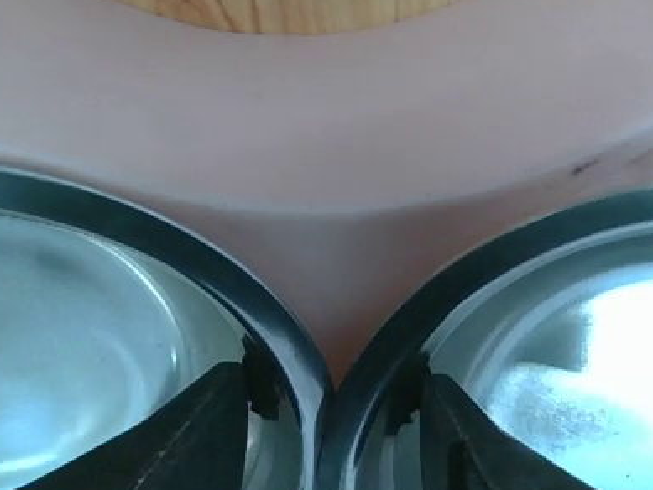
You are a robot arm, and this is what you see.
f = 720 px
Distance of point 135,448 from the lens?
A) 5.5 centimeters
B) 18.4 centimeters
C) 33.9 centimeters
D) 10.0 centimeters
D

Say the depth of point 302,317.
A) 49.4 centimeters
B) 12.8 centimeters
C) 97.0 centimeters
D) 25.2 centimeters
B

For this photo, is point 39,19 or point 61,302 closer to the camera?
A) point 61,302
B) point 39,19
B

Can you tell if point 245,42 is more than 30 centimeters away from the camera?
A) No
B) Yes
A

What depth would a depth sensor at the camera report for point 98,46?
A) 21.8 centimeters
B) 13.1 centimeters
B

